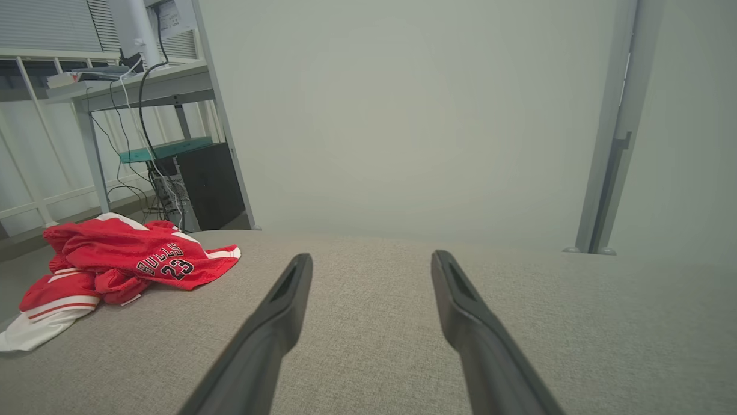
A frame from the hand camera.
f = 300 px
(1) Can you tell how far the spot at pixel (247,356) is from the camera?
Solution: Around 6.3 cm.
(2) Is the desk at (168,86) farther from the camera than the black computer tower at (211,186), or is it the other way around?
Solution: The black computer tower.
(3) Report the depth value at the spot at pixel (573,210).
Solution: Around 66.2 cm.
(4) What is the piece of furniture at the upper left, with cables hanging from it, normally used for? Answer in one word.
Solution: Working
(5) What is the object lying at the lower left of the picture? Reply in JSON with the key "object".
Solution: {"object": "red and white sports jersey"}
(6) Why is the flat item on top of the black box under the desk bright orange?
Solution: It isn't orange; it's teal green.
